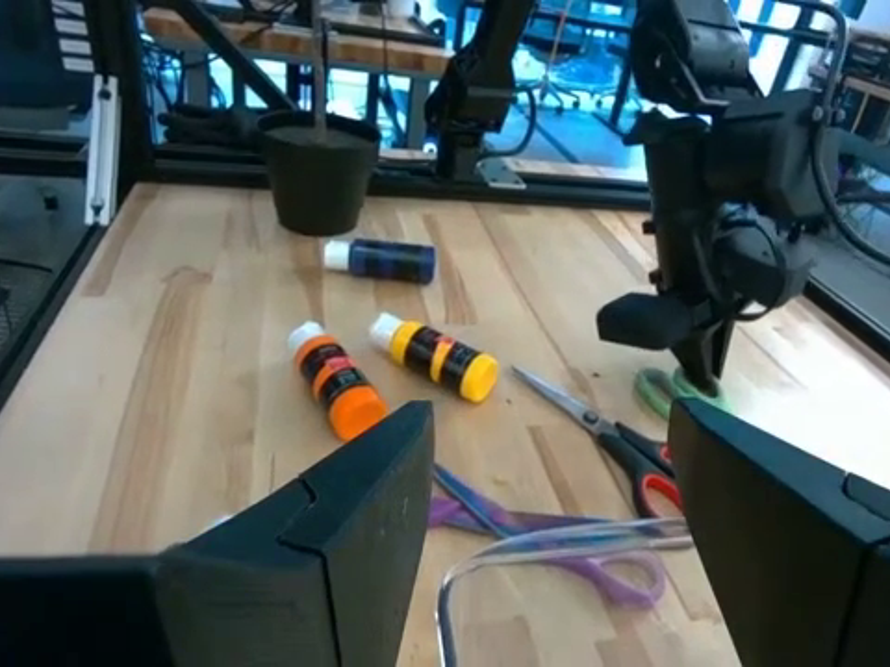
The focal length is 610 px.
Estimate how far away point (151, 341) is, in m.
0.43
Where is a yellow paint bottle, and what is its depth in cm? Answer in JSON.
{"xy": [444, 360], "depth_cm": 42.7}
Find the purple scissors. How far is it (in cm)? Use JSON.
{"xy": [471, 512], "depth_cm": 34.8}
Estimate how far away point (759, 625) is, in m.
0.09
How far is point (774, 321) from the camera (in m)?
0.63
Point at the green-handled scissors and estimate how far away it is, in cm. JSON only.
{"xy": [653, 388], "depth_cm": 48.6}
